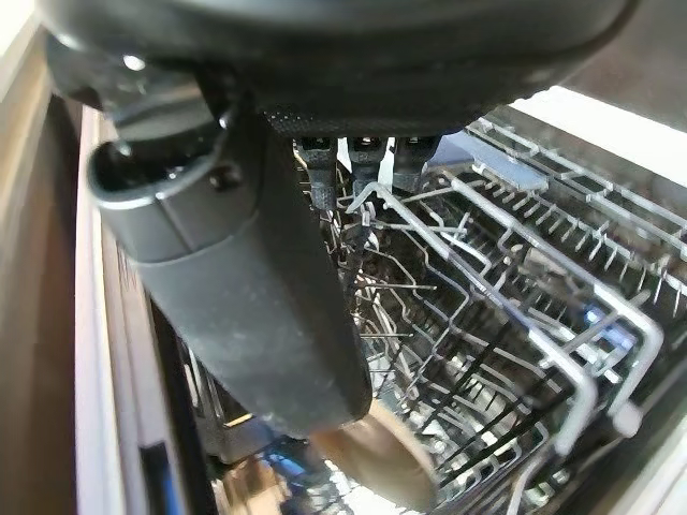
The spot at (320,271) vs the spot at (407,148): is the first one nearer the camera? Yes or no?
Yes

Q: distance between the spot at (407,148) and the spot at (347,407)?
About 0.096 m

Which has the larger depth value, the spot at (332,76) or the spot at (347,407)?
The spot at (347,407)

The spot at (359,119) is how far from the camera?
About 0.070 m

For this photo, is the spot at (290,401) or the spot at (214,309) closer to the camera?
The spot at (214,309)

